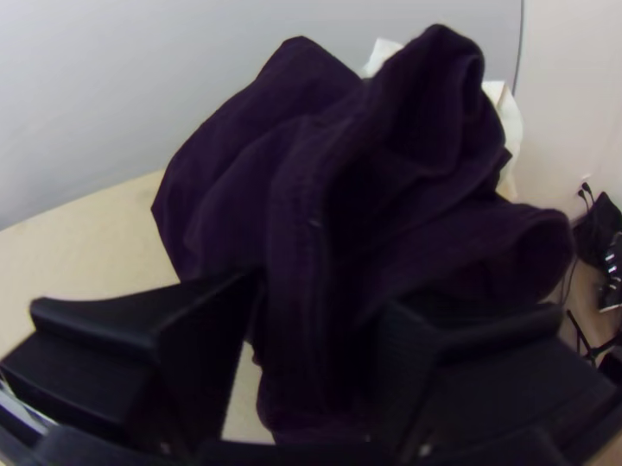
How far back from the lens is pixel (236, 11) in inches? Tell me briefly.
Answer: 11.3 inches from the camera.
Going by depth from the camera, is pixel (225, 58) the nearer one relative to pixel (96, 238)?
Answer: no
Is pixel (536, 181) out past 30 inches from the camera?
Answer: no
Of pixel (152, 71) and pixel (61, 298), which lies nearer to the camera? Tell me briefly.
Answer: Looks like pixel (61, 298).
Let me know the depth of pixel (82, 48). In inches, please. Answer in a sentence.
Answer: That's 10.4 inches.
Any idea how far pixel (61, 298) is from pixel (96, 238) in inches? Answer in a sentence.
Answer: I'd say 3.1 inches.
